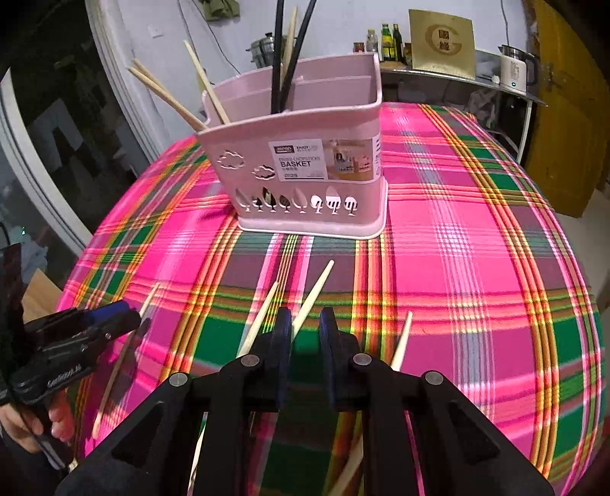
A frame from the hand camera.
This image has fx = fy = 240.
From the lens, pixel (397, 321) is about 14.1cm away.
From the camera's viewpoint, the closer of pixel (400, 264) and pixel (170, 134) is pixel (400, 264).
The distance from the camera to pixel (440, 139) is 28.0cm.
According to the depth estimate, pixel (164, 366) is 15.2cm from the camera.
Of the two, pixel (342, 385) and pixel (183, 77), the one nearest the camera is pixel (342, 385).
